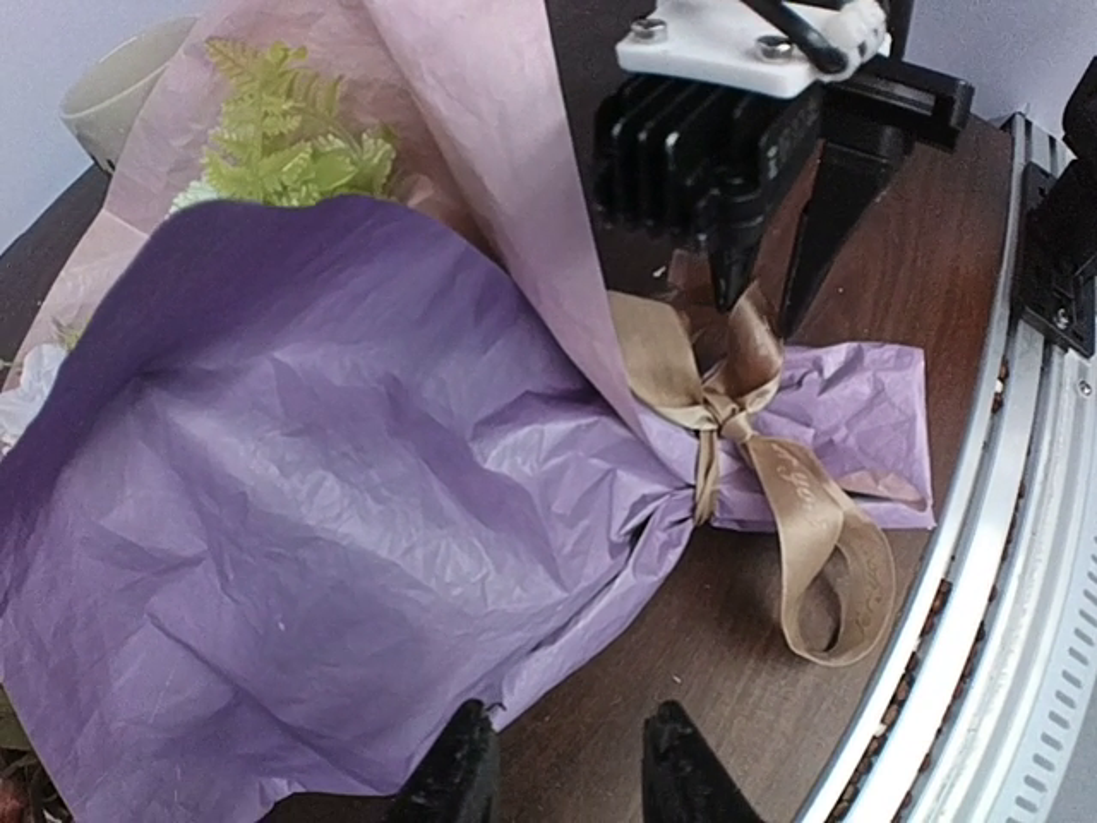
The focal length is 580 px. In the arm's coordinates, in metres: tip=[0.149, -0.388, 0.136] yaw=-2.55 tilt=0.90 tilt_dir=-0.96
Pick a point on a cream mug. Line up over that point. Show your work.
Cream mug: pixel (124, 69)
Spot straight below the gripper: (571, 716)
Error right in the image ≈ -0.253 m
Error up in the image ≈ 0.282 m
Image right, in the arm's axes = (cos(yaw), sin(yaw)) = (cos(-2.55), sin(-2.55)) = (-0.830, -0.558)
Image up, in the arm's axes = (-sin(yaw), cos(yaw)) = (0.558, -0.830)
Move = error right × image right + error up × image up = -0.253 × (-0.830, -0.558) + 0.282 × (0.558, -0.830) = (0.367, -0.093) m
Target = tip + move = (0.149, -0.388) + (0.367, -0.093) = (0.516, -0.481) m
Length of the move = √(0.367² + (-0.093)²) = 0.379 m
Lined up already (within 0.02 m)? 0.379 ≥ 0.02, so no
